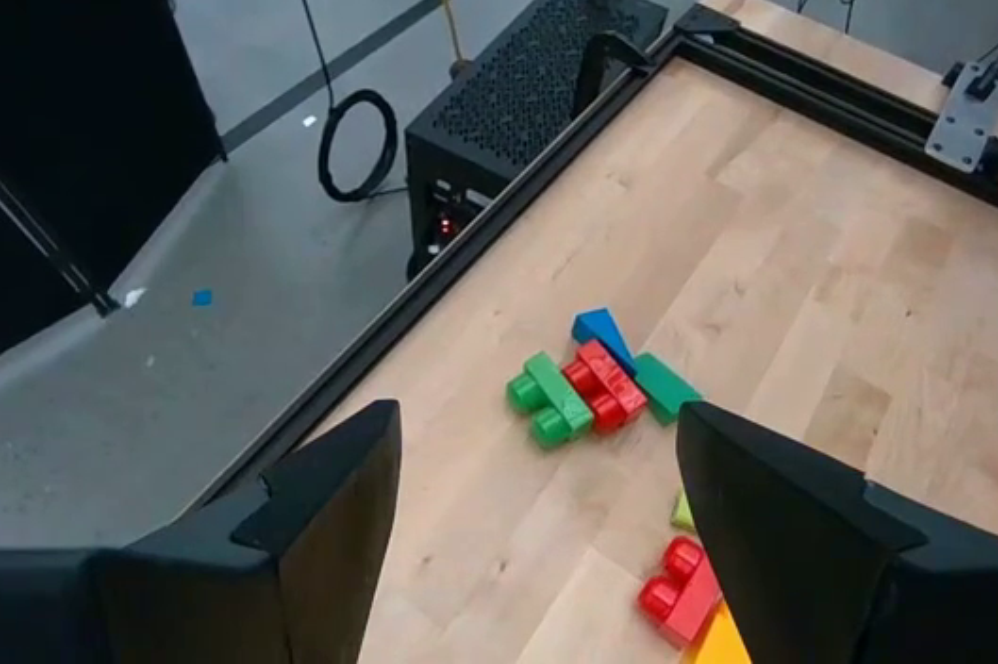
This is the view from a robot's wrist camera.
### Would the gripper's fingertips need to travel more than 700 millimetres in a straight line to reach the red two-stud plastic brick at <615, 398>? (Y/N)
N

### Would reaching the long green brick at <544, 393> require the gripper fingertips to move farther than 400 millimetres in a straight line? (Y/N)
N

